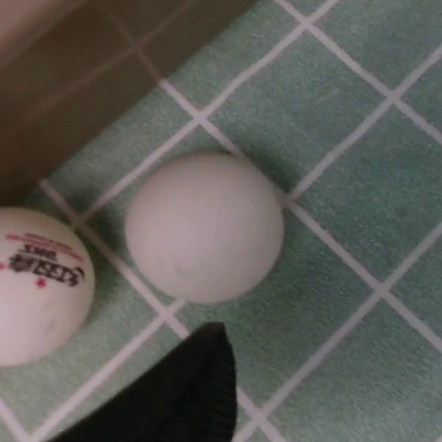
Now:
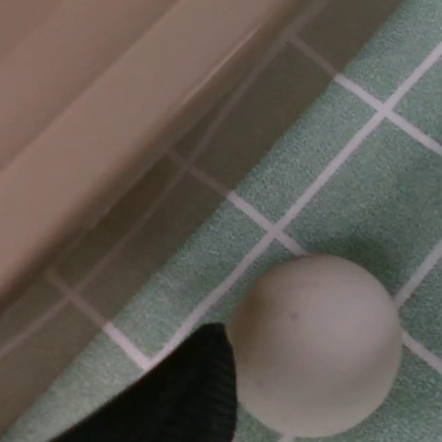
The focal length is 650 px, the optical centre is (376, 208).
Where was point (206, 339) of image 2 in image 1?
on the gripper
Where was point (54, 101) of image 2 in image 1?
out of view
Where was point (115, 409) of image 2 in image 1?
on the gripper
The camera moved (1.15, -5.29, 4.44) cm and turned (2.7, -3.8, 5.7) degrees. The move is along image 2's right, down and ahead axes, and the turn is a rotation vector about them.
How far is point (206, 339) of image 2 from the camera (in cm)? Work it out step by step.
Same point in image 1: it moves with the camera, so can't triangulate
Depth ≈ 10.6 cm
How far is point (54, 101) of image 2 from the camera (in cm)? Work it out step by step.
Same point in image 1: out of view, so can't triangulate
Depth ≈ 19.9 cm
